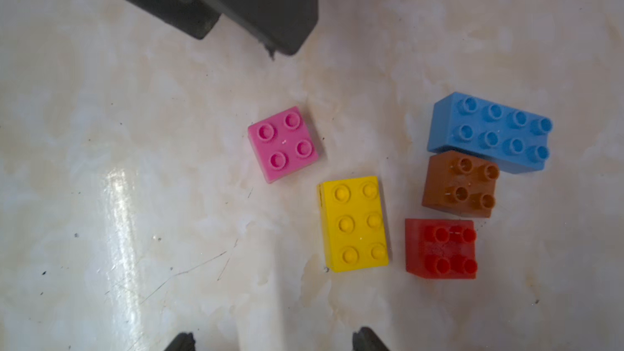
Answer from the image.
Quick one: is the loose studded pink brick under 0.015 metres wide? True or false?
false
